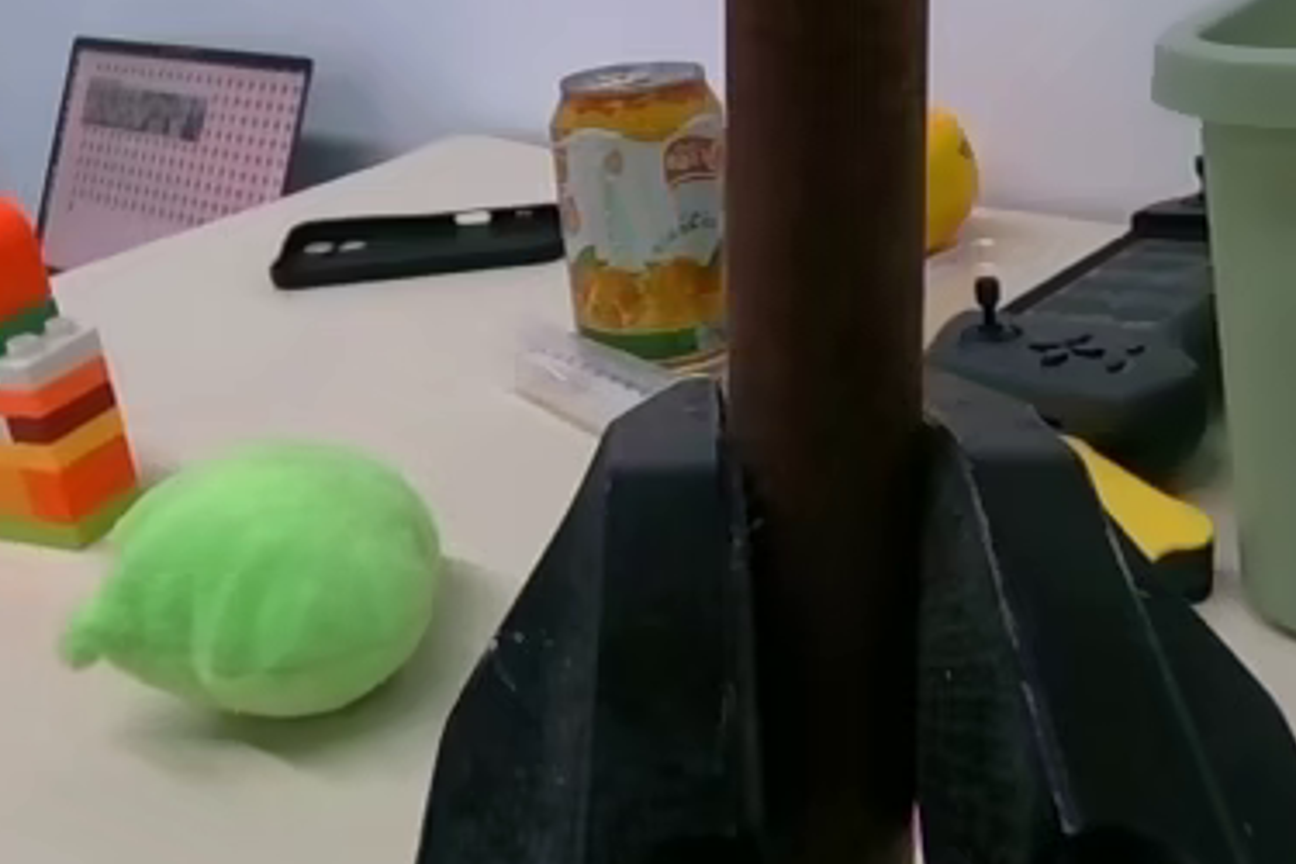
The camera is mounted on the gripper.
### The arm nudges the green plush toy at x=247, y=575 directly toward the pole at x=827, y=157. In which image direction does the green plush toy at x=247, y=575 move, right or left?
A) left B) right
B

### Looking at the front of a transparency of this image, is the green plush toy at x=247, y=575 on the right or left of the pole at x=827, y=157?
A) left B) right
A

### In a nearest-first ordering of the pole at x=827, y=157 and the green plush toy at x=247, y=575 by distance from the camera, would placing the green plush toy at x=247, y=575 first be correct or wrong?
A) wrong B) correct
A

